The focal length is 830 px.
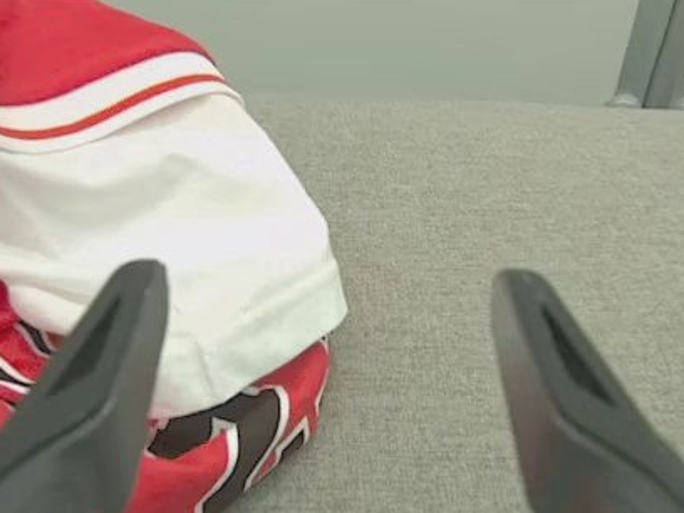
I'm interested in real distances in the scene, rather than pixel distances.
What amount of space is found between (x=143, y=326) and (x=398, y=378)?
0.562 ft

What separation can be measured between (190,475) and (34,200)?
3.27 inches

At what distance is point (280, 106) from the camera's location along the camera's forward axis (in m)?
0.41

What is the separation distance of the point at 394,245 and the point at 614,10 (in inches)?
19.88

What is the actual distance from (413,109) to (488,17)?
336 mm

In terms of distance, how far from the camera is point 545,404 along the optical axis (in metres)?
0.09

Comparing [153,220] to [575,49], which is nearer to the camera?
[153,220]

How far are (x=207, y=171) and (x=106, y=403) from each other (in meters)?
0.16

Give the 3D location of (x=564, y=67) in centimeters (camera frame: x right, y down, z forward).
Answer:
(20.0, -17.0, 74.4)

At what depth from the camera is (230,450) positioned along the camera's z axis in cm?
19.7

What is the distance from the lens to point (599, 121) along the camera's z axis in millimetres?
430

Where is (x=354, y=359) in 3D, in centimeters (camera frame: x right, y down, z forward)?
(0.4, 3.3, 26.3)

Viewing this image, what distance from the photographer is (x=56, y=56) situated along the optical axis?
23.5 centimetres

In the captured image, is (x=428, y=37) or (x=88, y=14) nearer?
(x=88, y=14)

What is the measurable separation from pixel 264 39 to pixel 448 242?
0.45m

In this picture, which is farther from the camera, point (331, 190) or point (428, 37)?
point (428, 37)

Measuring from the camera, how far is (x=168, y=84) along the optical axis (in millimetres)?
246

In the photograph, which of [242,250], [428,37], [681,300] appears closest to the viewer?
[242,250]

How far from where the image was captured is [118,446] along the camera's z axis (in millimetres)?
83

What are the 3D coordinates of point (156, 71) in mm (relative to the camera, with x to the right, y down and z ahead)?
(-56, -57, 247)

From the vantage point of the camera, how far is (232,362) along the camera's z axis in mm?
199

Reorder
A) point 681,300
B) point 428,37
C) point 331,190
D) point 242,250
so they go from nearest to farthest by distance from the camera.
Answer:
1. point 242,250
2. point 681,300
3. point 331,190
4. point 428,37

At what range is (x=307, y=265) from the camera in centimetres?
23.2
